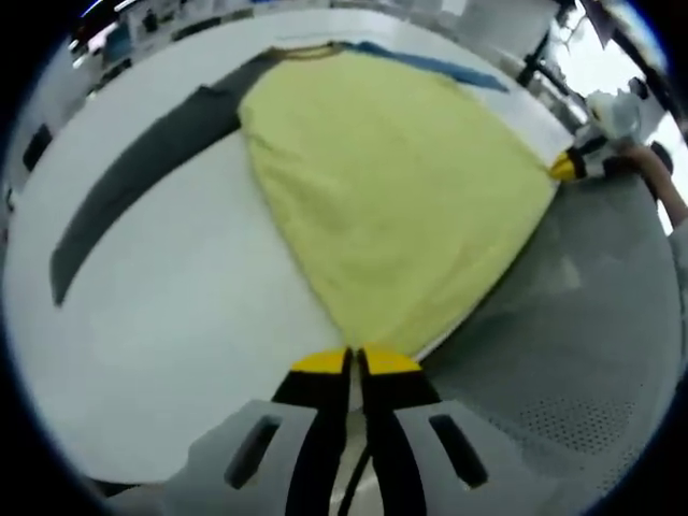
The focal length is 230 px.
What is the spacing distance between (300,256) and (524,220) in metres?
0.22

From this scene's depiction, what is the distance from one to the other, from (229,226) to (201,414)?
0.13 metres

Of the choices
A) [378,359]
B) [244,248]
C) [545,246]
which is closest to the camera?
[378,359]

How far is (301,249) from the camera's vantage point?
5.60 inches

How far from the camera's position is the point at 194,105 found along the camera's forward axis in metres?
0.19

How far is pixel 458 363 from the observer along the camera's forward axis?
13.7 cm

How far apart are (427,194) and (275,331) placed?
5.88 inches

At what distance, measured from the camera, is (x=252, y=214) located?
149mm

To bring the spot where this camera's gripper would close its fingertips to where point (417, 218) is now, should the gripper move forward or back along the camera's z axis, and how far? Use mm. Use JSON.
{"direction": "forward", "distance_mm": 39}

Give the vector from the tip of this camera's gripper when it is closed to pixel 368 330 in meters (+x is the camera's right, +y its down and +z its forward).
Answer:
(0.012, -0.004, 0.004)

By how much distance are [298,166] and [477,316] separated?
184 millimetres

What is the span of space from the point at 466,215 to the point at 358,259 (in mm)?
101

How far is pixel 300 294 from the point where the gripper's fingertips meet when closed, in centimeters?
3.9

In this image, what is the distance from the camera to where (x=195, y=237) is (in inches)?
5.36

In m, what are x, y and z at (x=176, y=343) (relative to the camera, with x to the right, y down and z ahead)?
(-0.114, 0.060, 0.107)

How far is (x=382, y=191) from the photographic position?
167 millimetres

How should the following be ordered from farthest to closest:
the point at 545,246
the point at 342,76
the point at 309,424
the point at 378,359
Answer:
the point at 342,76 → the point at 545,246 → the point at 378,359 → the point at 309,424

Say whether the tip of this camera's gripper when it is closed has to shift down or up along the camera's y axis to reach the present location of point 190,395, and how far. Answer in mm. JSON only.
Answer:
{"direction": "down", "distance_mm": 41}

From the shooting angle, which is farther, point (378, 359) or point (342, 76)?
point (342, 76)

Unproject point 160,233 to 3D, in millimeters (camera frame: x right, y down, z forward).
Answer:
(-150, -13, 132)

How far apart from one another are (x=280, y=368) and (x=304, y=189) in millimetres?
119

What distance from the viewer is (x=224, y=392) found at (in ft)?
0.33

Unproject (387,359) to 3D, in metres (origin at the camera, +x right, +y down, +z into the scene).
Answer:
(0.016, 0.050, 0.096)

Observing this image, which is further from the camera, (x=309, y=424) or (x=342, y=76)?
(x=342, y=76)

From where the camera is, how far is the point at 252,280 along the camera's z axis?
132mm

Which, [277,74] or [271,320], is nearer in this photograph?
[271,320]

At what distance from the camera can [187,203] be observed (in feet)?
0.47
